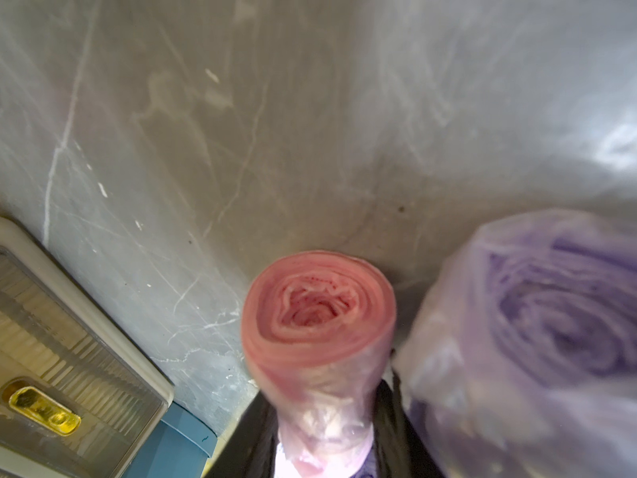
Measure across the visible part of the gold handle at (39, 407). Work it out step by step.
True size ≈ 4.7 cm
Edges: (13, 392), (76, 428)
Apparent size = √((76 − 13)² + (428 − 392)²) = 73 px
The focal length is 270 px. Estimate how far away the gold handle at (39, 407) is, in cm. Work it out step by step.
Distance from the camera = focal length × true size ÷ apparent size = 270 × 4.7 ÷ 73 = 17.4 cm
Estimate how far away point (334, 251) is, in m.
0.08
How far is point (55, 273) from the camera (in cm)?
17.4
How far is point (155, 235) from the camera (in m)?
0.11
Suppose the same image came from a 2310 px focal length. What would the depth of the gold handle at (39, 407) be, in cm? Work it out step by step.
Distance from the camera = focal length × true size ÷ apparent size = 2310 × 4.7 ÷ 73 = 148.7 cm
